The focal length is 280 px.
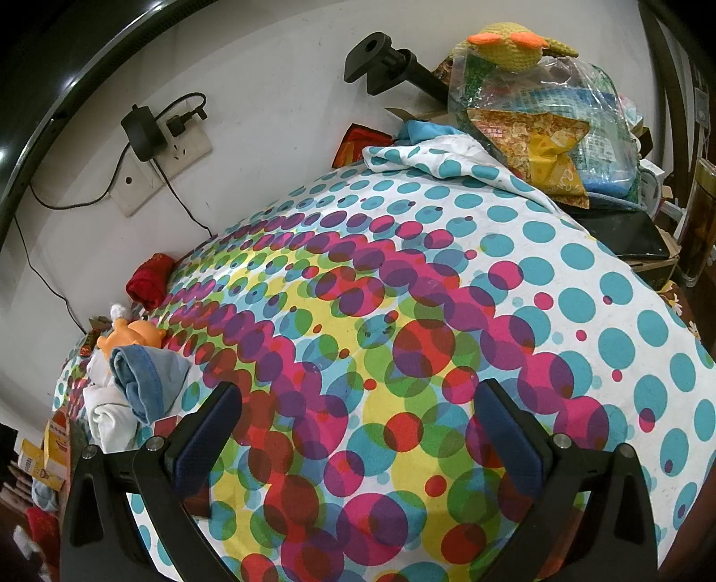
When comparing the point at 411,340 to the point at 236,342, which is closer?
the point at 411,340

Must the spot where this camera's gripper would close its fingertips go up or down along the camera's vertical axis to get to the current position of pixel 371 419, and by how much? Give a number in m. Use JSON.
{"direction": "down", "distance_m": 0.019}

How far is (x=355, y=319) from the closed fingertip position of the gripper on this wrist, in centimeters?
4.9

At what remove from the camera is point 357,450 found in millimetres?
117

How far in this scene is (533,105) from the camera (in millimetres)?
208

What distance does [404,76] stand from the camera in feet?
0.787

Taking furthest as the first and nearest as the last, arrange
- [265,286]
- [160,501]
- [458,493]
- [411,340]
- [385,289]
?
[265,286]
[385,289]
[411,340]
[458,493]
[160,501]

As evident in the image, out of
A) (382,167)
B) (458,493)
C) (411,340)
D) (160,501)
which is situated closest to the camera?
(160,501)

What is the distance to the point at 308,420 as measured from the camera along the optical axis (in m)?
0.135

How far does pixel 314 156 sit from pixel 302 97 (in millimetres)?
89

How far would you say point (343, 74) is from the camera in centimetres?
27.3

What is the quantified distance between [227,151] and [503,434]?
402 mm

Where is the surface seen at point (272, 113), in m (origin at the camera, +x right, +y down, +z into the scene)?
(-0.110, -0.249, 0.287)

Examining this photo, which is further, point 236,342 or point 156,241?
point 156,241

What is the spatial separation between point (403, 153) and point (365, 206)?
7.2cm

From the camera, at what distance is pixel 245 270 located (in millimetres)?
265

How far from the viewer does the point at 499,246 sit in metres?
0.165

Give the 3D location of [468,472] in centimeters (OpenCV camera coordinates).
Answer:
(4.6, 7.0, 9.3)

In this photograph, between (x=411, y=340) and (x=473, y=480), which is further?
(x=411, y=340)

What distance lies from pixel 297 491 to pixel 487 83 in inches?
17.01

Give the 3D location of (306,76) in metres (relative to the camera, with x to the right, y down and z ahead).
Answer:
(-0.066, -0.296, 0.263)

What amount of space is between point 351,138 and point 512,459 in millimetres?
384

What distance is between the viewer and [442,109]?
329 mm

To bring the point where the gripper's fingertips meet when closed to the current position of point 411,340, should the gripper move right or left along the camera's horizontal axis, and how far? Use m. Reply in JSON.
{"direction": "right", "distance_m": 0.028}

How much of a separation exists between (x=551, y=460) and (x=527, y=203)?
19.8cm

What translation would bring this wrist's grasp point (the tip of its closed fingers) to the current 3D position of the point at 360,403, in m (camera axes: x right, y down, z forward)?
(0.001, 0.013, 0.003)

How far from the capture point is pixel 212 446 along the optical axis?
76 mm
